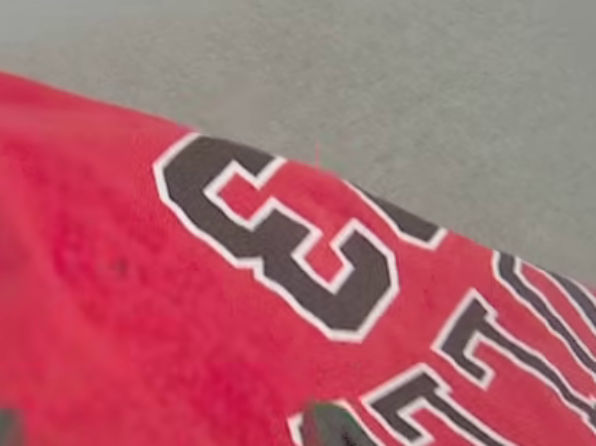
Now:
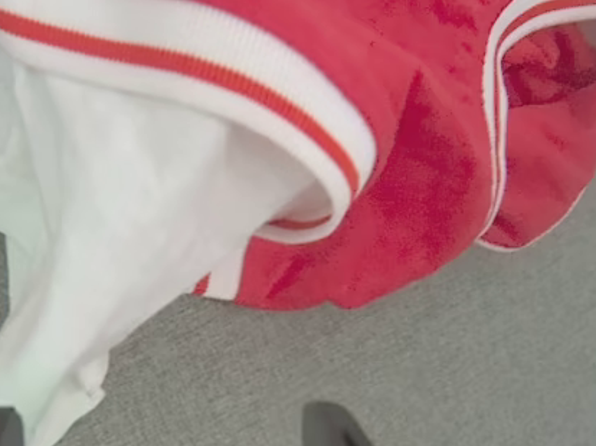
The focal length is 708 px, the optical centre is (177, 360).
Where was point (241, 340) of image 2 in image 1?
out of view
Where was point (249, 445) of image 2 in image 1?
out of view
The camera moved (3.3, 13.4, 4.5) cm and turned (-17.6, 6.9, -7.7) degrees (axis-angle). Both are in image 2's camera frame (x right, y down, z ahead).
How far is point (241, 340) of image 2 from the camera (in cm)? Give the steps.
Same point in image 1: out of view, so can't triangulate
Depth: about 20.7 cm
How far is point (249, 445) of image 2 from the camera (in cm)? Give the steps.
Same point in image 1: out of view, so can't triangulate
Depth: about 20.8 cm
